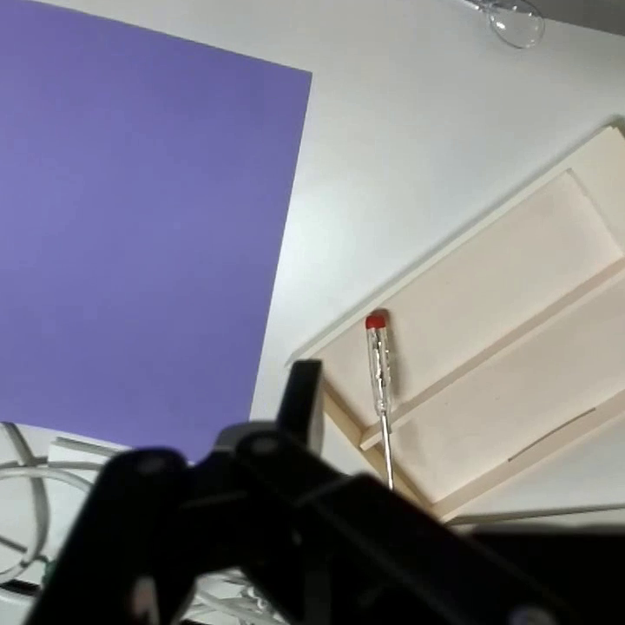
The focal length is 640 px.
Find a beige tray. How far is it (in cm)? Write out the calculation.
Location: (554, 311)
Edges: (451, 241), (582, 437)
Size in pixels = sqrt((582 - 451)^2 + (437 - 241)^2) = 236 px
Physical size ≈ 18.3 cm
Depth = focal length * physical size / size in pixels = 640 * 18.3 / 236 = 49.6 cm
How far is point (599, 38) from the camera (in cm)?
41.7
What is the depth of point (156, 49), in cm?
43.7
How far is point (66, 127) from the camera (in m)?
0.46
